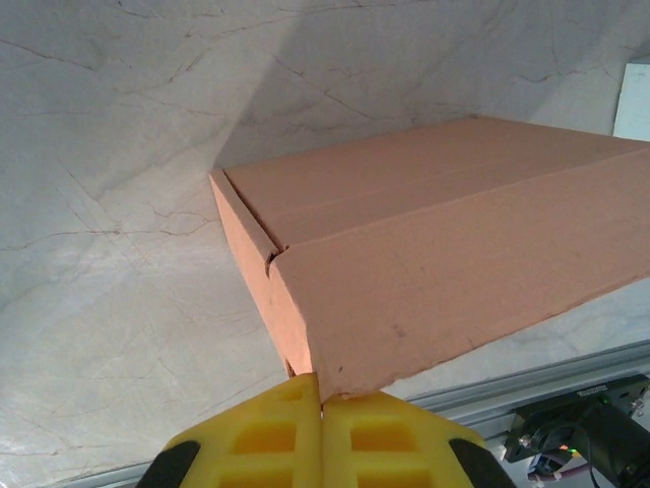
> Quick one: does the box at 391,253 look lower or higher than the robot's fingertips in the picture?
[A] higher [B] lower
A
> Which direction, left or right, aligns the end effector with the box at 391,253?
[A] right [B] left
A
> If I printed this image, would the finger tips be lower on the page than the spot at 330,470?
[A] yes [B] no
B
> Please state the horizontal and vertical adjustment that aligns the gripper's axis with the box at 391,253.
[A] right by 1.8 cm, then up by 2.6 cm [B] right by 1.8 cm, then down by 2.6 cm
A
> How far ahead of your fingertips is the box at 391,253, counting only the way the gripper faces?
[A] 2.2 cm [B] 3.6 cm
A
